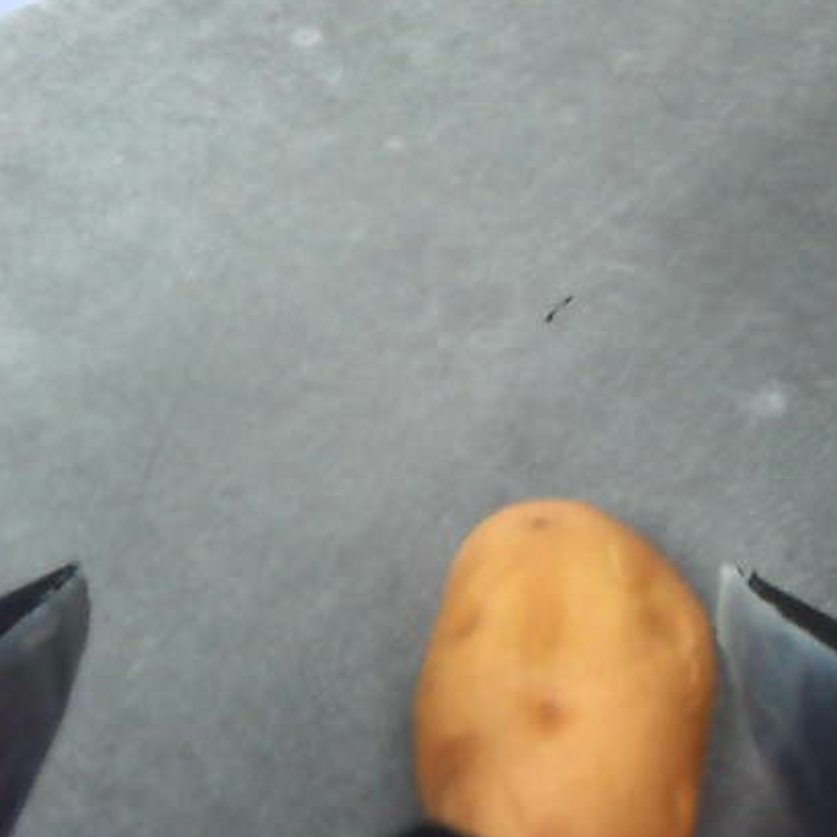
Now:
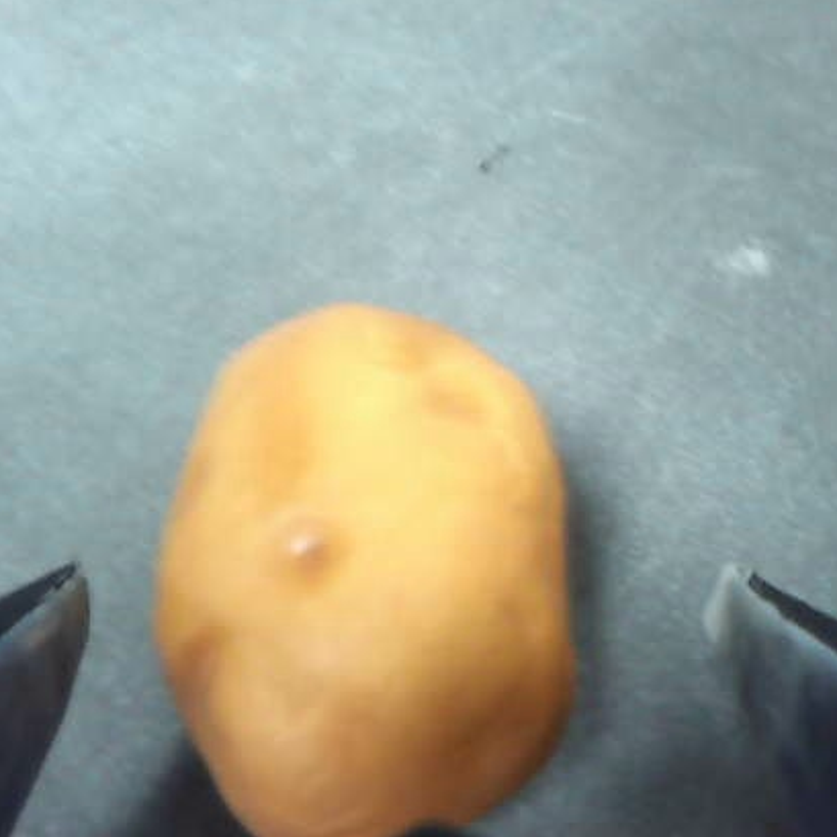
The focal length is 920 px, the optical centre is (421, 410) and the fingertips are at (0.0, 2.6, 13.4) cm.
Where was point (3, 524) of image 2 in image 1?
[190, 623]
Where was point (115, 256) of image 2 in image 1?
[261, 403]
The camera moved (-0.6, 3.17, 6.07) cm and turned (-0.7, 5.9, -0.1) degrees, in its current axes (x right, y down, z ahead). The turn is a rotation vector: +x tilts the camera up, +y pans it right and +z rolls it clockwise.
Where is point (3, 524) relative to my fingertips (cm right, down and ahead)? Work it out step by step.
Match in image 1: (190, 623)
Lens distortion: small
Without the rotation = (190, 623) rotated by (0.7, -5.9, 0.1) degrees = (87, 617)
Disparity in y = 617 - 524 = 93 px
Pixels from centre = 617 - 410 = 207 px
Depth = (focal length * move down - pixels from centre * move ahead) / disparity = (920 * 3.17 - 207 * 6.07) / 93 = (2916.4 - 1256.49) / 93 = 1659.91 / 93 = 17.8 cm
Right of the camera = (x - centre x) * depth / focal length = (3 - 421) * 17.8 / 920 = -8.1 cm
Down from the camera = (y - centre y) * depth / focal length = (524 - 410) * 17.8 / 920 = 2.2 cm
From the fingertips = (right, down, depth) - fingertips = (-8.1, 2.2, 17.8) - (0.0, 2.6, 13.4) = (-8.1, -0.4, 4.4) cm
Between the fingers? no
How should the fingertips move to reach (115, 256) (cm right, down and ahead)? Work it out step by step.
Match in image 1: (261, 403)
Lens distortion: small
Without the rotation = (261, 403) rotated by (0.7, -5.9, 0.1) degrees = (161, 391)
Disparity in y = 391 - 256 = 135 px
Pixels from centre = 391 - 410 = -19 px
Depth = (focal length * move down - pixels from centre * move ahead) / disparity = (920 * 3.17 - (-19) * 6.07) / 135 = (2916.4 - (-115.33)) / 135 = 3031.73 / 135 = 22.5 cm
Right of the camera = (x - centre x) * depth / focal length = (115 - 421) * 22.5 / 920 = -7.5 cm
Down from the camera = (y - centre y) * depth / focal length = (256 - 410) * 22.5 / 920 = -3.8 cm
From the fingertips = (right, down, depth) - fingertips = (-7.5, -3.8, 22.5) - (0.0, 2.6, 13.4) = (-7.5, -6.4, 9.1) cm
Between the fingers? no
